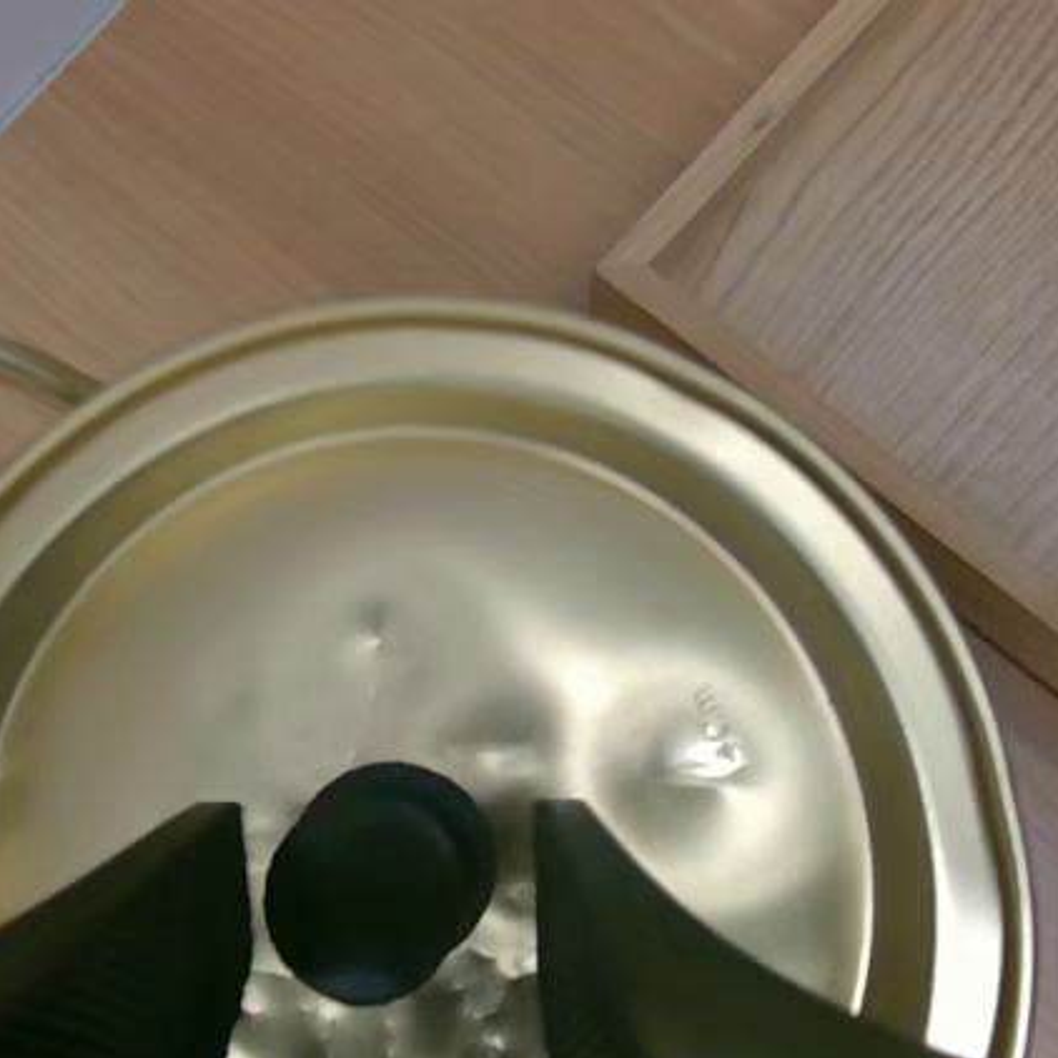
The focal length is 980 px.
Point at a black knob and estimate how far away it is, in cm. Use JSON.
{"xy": [382, 883], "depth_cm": 11.0}
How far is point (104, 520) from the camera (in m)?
0.150
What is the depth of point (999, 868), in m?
0.131
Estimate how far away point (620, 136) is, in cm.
23.0
